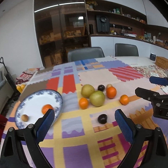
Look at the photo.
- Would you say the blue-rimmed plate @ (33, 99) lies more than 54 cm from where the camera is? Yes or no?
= No
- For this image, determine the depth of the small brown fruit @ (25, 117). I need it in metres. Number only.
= 0.193
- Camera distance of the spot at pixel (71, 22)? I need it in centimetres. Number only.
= 108.7
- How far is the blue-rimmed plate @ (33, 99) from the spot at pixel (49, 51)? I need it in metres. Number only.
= 1.191
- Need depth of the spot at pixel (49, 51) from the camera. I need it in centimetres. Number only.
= 122.2
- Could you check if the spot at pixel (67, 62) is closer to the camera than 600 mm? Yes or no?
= No
